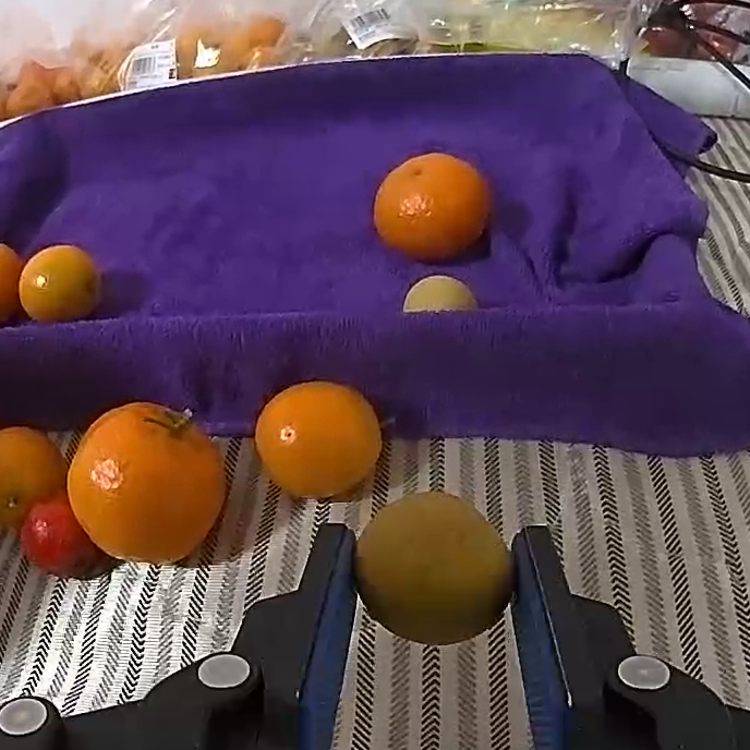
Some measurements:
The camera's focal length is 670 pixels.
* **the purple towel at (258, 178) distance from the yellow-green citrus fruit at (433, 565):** 26 centimeters
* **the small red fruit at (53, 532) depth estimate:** 16 centimeters
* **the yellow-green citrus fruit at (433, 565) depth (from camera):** 10 centimeters
